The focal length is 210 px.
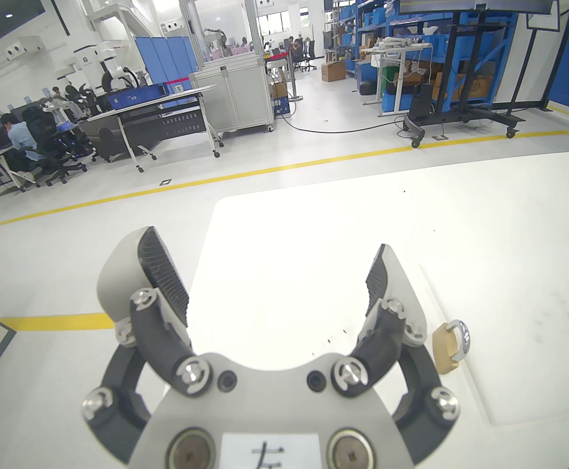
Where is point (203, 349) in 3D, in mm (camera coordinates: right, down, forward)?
(-95, 151, 276)

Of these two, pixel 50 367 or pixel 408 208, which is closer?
pixel 408 208

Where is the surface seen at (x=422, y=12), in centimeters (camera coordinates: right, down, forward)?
(105.7, -160.9, 135.0)

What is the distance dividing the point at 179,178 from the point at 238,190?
2.713ft

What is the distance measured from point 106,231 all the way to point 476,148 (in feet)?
10.907

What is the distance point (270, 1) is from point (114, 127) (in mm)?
5783

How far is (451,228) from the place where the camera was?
13.61 inches

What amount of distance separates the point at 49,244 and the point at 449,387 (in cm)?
274.4

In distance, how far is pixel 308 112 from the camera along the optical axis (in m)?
3.482

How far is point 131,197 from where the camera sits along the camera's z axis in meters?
2.153

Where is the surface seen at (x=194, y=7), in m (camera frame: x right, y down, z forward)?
(-1.159, -3.257, 2.776)

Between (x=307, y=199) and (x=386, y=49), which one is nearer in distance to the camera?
(x=307, y=199)

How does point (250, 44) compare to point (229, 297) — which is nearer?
point (229, 297)

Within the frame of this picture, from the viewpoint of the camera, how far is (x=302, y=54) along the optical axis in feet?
18.808

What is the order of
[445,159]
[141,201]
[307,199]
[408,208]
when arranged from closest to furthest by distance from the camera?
[408,208]
[307,199]
[445,159]
[141,201]

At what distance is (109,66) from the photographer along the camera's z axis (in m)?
2.576

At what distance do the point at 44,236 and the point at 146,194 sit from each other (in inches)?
40.67

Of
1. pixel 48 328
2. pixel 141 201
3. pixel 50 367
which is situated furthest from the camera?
pixel 141 201

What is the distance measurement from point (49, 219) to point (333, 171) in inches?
118.42

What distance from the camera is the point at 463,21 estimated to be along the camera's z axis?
1628mm

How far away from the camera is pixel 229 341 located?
28.0 cm

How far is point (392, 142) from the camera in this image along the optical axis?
2155mm

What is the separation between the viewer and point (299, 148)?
2450 mm
